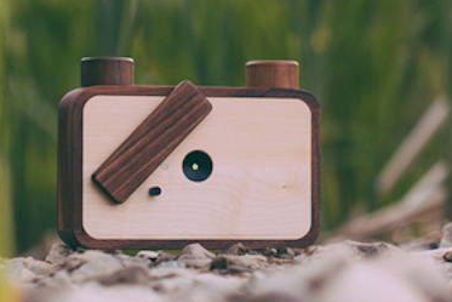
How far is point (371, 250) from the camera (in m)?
0.726
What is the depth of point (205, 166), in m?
0.729
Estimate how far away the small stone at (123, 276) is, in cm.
63.6
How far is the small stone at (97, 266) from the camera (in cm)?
66.8
